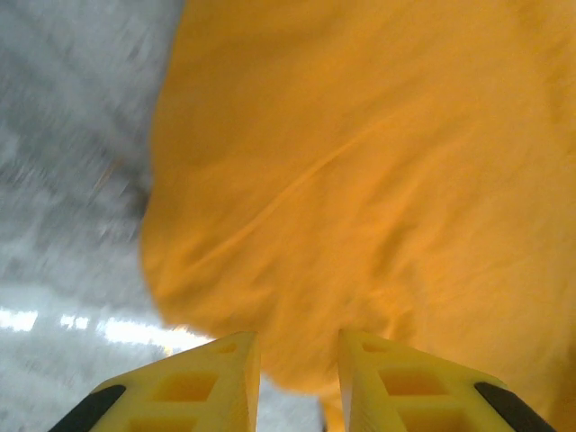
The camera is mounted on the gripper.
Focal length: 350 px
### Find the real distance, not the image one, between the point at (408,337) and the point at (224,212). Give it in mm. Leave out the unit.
128

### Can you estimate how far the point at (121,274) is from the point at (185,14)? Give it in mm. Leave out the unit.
95

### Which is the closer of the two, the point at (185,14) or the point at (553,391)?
point at (185,14)

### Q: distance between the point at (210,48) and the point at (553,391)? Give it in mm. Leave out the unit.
333

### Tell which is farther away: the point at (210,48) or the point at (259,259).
point at (259,259)

